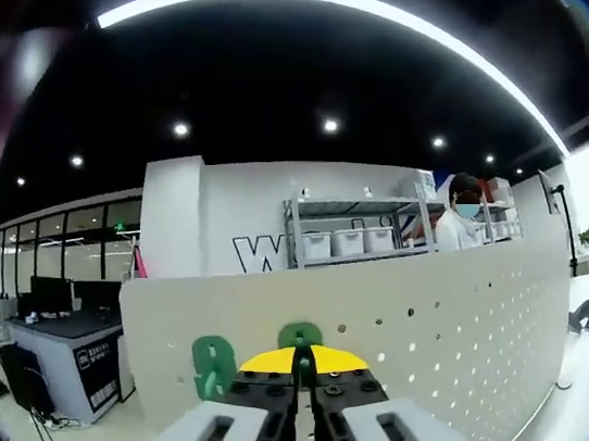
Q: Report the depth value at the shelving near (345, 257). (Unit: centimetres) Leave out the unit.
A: 209
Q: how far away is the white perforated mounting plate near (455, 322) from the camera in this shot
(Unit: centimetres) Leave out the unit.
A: 13
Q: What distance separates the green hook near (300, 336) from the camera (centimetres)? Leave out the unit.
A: 12
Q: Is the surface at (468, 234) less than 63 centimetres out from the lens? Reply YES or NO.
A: NO.
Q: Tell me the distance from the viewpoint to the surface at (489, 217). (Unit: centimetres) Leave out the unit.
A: 254
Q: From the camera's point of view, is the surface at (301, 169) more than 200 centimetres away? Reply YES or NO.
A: YES.
